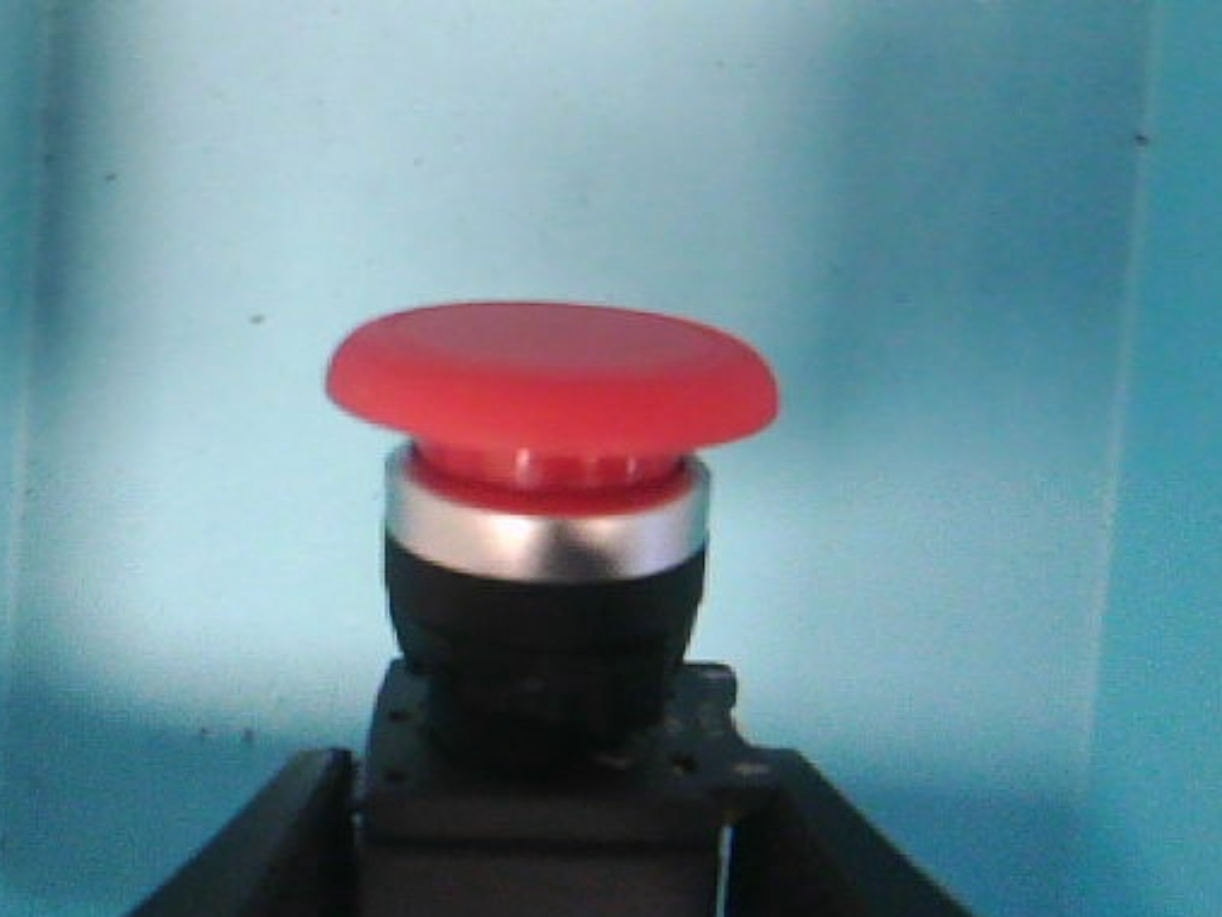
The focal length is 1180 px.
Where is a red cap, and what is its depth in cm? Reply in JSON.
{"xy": [518, 395], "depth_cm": 9.0}
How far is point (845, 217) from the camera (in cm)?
24.0
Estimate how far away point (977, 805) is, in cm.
25.0
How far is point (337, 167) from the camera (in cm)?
23.8
